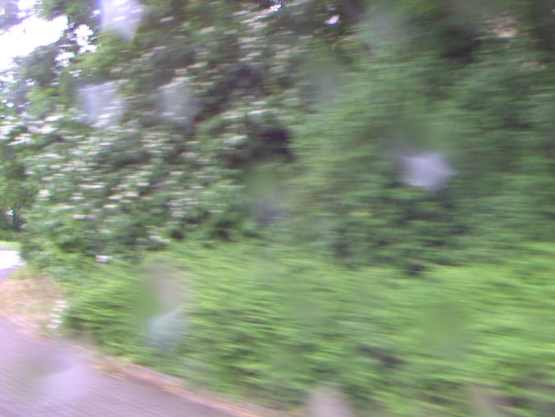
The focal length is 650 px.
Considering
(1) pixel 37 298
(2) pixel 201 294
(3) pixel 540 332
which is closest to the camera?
(3) pixel 540 332

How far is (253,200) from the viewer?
26.9ft

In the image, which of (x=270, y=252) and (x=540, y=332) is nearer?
(x=540, y=332)

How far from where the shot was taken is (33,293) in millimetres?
14234

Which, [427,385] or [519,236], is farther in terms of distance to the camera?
[519,236]

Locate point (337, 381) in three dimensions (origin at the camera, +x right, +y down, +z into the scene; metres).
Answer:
(0.49, 1.38, 5.22)

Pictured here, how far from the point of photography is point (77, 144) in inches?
411

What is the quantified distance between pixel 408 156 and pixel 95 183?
5.24m

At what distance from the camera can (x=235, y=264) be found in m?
7.44

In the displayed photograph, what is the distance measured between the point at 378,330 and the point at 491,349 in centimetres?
93

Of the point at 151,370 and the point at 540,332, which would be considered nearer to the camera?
the point at 540,332

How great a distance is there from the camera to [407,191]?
6.19m

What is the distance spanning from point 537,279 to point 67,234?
831 cm

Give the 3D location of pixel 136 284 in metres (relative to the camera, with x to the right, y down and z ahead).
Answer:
(-1.68, 0.89, 8.11)

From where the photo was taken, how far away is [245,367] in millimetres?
6203

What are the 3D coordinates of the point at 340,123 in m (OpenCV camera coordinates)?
(0.61, -0.77, 6.28)

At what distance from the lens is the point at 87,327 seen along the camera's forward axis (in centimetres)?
884

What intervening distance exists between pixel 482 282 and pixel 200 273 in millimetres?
3089

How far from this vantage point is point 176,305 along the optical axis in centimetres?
721

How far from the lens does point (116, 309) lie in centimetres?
829

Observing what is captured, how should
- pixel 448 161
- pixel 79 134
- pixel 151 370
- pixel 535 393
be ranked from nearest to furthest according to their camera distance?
pixel 535 393 < pixel 448 161 < pixel 151 370 < pixel 79 134

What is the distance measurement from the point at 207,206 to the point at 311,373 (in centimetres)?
349

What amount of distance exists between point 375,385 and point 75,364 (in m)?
4.45
